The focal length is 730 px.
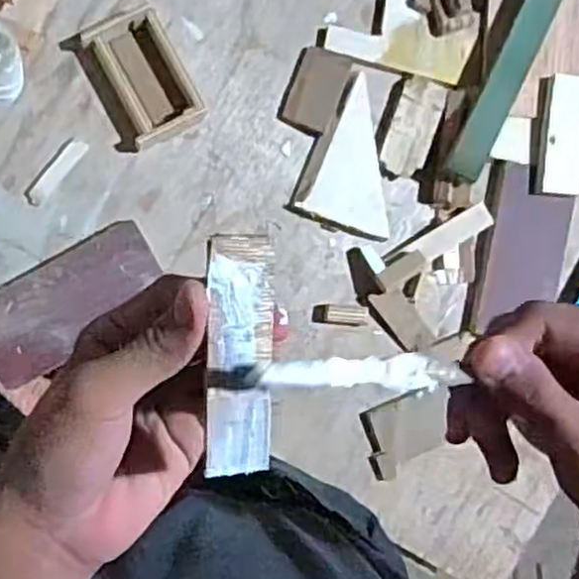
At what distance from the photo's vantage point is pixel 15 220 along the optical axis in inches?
27.97

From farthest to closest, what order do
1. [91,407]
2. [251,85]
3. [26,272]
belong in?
1. [251,85]
2. [26,272]
3. [91,407]

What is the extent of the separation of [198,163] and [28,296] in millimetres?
220

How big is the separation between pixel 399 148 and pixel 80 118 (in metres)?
0.33

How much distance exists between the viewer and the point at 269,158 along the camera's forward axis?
0.78 metres

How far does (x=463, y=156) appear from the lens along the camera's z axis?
0.81 metres

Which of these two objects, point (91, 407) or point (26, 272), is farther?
point (26, 272)

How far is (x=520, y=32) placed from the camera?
0.80 metres

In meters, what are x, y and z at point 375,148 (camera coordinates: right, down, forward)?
(0.089, -0.147, 0.801)

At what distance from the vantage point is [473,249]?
83.4 centimetres

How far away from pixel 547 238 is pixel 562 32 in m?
0.22

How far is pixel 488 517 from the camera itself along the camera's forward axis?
84.0 centimetres

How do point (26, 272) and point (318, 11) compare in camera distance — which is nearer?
point (26, 272)

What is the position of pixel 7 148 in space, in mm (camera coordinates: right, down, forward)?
(-279, -137, 716)

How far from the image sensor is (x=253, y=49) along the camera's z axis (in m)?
0.79

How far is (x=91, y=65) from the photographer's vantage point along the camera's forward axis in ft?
2.42

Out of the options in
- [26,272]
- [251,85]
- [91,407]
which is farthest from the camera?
[251,85]

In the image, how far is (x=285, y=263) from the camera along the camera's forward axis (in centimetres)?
78.4

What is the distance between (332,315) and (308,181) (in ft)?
0.47

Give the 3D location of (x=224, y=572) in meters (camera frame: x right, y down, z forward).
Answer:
(-0.033, 0.142, 0.350)

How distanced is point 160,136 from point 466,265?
361 mm

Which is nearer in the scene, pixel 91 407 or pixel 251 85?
pixel 91 407

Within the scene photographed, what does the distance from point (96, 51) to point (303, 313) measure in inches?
13.19
